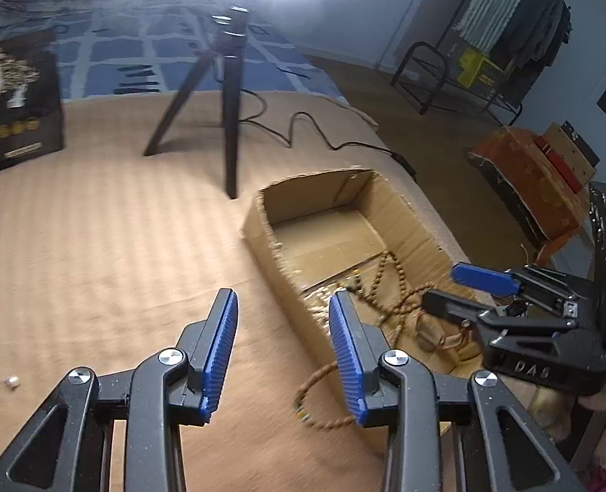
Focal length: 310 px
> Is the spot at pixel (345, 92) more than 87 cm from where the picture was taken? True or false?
True
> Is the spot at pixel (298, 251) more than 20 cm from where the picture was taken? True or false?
True
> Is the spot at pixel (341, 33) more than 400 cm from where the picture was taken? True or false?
False
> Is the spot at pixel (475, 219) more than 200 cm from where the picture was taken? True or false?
False
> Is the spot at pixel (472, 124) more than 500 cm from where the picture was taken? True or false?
False
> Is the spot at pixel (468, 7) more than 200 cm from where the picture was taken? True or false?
False
